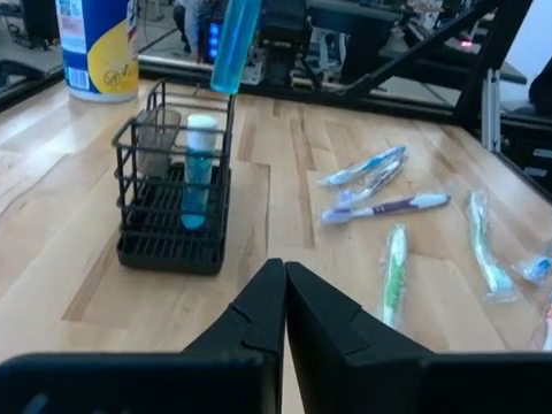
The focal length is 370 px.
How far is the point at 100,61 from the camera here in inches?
21.64

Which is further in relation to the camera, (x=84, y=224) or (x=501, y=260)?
(x=501, y=260)

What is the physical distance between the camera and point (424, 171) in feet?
1.833

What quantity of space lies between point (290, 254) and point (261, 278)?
261 mm

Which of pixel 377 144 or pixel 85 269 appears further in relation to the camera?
pixel 377 144

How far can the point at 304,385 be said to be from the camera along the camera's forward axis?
0.084 m

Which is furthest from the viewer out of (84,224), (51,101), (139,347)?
(51,101)

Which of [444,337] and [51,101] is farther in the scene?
[51,101]

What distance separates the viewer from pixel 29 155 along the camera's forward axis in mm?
412

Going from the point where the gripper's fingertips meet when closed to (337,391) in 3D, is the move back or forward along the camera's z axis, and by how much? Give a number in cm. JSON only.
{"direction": "back", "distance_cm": 4.6}

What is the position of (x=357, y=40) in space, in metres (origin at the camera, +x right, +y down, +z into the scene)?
(0.226, -0.469, 1.070)

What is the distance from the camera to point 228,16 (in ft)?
0.846

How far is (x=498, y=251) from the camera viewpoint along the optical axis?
16.20 inches

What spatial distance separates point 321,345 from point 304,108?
68.3 cm

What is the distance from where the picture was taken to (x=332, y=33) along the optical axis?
1080 mm

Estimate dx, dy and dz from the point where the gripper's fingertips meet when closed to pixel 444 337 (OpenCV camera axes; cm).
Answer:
(13.0, 8.3, 19.1)

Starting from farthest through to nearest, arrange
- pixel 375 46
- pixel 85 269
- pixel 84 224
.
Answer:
pixel 375 46 → pixel 84 224 → pixel 85 269

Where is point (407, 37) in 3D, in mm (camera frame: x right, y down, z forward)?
(386, -501, 1127)

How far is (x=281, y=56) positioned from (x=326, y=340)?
0.693 metres

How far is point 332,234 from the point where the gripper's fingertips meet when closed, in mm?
283

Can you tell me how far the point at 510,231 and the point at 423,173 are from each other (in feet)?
0.466

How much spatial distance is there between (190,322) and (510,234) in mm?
381

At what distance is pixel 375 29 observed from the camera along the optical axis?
1.048 m

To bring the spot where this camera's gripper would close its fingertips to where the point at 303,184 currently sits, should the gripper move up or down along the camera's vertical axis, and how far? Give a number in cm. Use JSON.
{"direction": "up", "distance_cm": 4.8}

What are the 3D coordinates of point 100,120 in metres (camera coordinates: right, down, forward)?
(-0.257, -0.127, 0.527)

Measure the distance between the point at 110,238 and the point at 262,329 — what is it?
0.297 metres

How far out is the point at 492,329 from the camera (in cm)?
31.7
